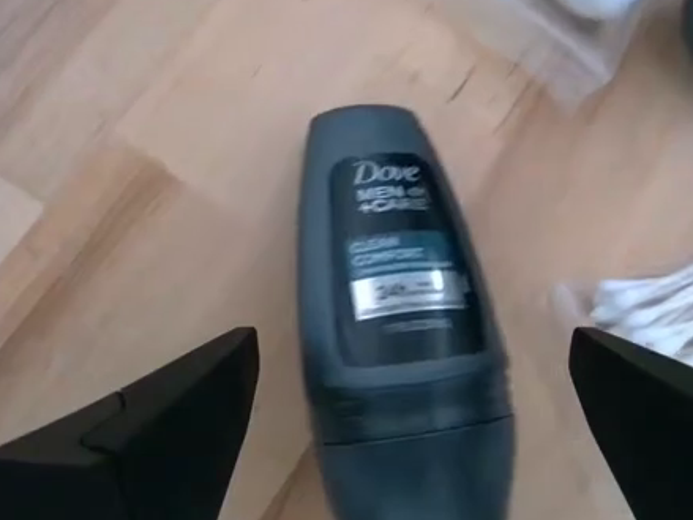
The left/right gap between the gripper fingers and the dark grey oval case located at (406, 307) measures 0.3 centimetres to the left.
